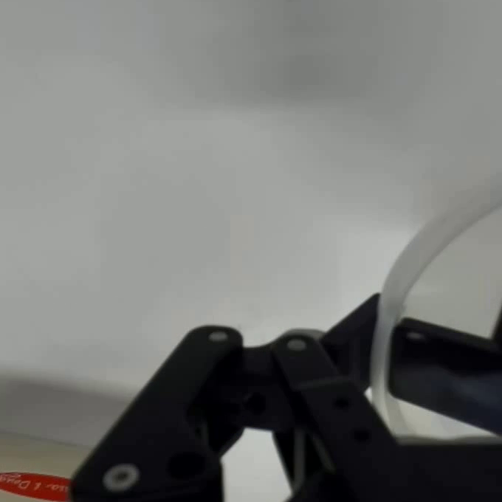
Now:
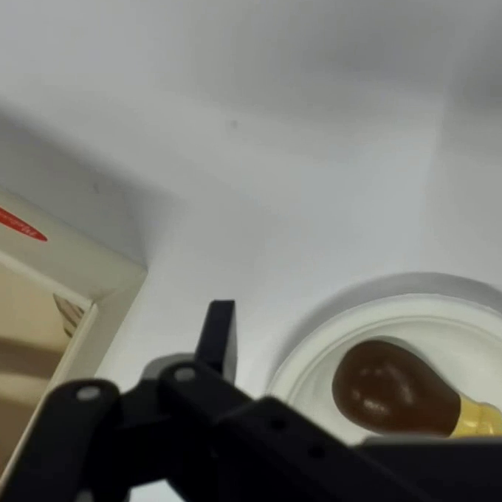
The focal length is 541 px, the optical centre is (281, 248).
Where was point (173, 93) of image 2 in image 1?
[175, 318]
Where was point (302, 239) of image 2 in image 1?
hidden
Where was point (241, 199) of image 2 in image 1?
hidden
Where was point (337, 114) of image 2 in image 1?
[329, 291]
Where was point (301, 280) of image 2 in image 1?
hidden
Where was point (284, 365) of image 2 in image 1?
out of view
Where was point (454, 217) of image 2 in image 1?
hidden
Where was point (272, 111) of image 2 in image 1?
[269, 306]
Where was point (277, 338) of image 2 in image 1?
hidden
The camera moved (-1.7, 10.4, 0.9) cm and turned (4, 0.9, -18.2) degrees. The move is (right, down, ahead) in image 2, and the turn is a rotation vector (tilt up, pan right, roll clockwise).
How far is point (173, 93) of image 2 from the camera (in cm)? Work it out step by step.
In image 1: (175, 318)
Lens distortion: small
Corrected for the turn = (175, 318) rotated by (-4, -0.9, 18.2) degrees = (142, 318)
Parallax in y = 318 − 93 = 225 px
Pixels from centre = 318 − 248 = 70 px
Depth = (focal length × move down − pixels from centre × move ahead) / parallax = (541 × 10.4 − 70 × 0.9) / 225 = (5626.4 − 63) / 225 = 5563.4 / 225 = 24.7 cm
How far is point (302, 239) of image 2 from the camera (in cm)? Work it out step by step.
In image 1: hidden, so can't triangulate
Depth ≈ 25.7 cm
